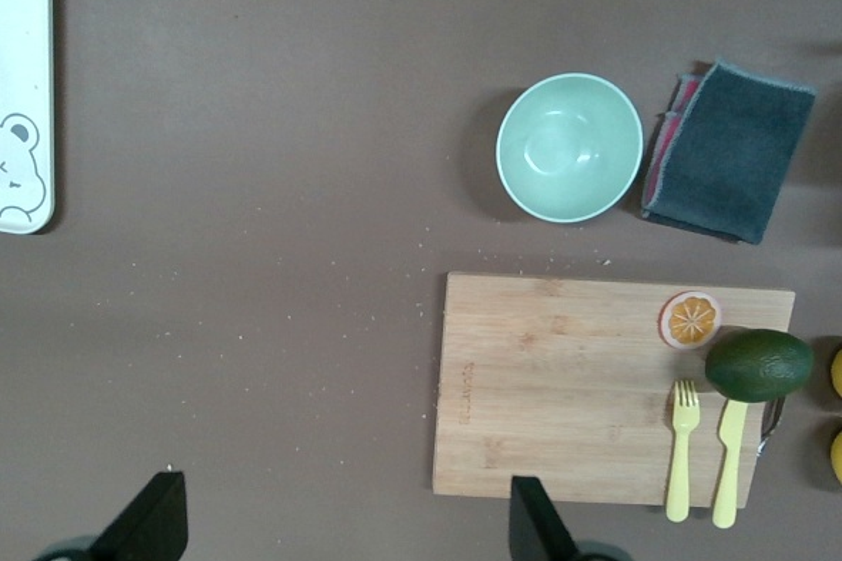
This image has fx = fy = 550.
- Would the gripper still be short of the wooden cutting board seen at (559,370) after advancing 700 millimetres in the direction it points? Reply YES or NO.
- NO
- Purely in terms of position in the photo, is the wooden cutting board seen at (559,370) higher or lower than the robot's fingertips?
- The wooden cutting board seen at (559,370) is higher in the photo.
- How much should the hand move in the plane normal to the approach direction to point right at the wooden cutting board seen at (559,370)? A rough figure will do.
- To line the gripper up with the wooden cutting board seen at (559,370) in its own frame, it should move 181 millimetres to the right and 64 millimetres down.
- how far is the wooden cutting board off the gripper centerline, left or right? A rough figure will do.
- The TCP must translate sideways to align with the wooden cutting board, by 181 millimetres to the right.
